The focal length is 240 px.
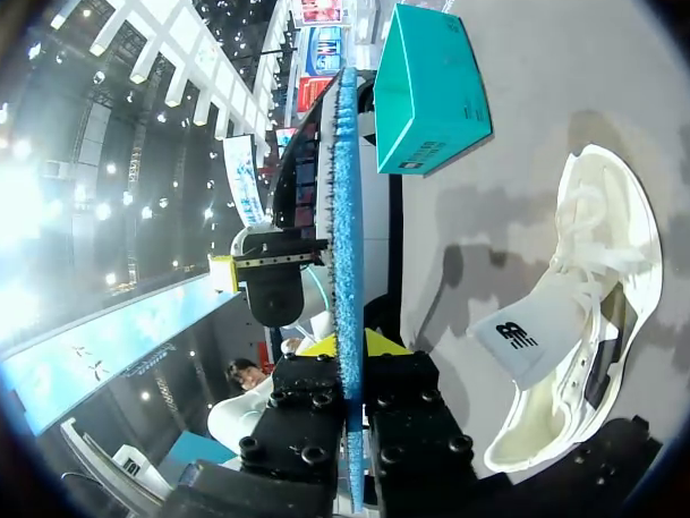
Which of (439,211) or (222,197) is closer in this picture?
(439,211)

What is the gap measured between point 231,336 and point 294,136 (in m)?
5.992

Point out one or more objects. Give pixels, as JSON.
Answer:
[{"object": "insole", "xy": [347, 210]}]

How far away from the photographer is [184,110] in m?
4.282

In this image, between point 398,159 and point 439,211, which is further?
point 439,211

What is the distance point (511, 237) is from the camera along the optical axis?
28.6 centimetres

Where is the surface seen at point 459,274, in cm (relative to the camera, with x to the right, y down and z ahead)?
(24.0, 3.6, 46.6)

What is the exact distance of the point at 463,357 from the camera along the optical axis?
0.425 metres

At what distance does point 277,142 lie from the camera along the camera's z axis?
6069 mm

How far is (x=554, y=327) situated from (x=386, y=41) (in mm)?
611

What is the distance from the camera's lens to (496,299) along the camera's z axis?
0.327 meters

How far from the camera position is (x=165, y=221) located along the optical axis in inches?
177.06

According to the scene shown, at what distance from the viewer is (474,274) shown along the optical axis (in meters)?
0.405

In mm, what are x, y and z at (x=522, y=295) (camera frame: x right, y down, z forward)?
(242, 54, 261)

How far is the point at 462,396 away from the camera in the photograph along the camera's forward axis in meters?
0.403

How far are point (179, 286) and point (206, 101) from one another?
194.60 inches

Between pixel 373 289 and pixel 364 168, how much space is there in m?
1.358

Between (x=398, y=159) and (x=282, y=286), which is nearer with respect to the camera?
(x=282, y=286)
